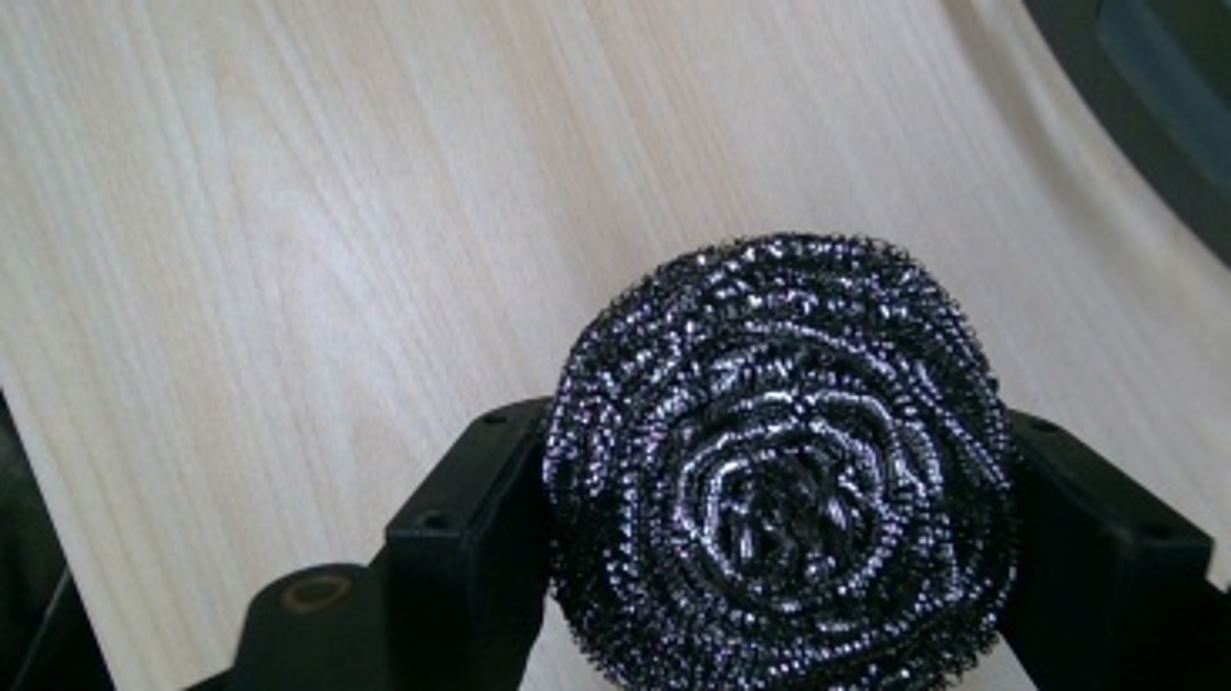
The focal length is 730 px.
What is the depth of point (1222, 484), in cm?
14.9
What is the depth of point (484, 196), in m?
0.157
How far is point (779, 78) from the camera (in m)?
0.157
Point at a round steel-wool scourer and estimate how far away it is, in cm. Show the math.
Position in the image: (779, 451)
Edges: (552, 497), (1008, 482)
Size in the image = √((1008 − 552)² + (497 − 482)²) = 456 px
Real size ≈ 5.0 cm
Depth = focal length × real size / size in the image = 730 × 5.0 / 456 = 8.0 cm
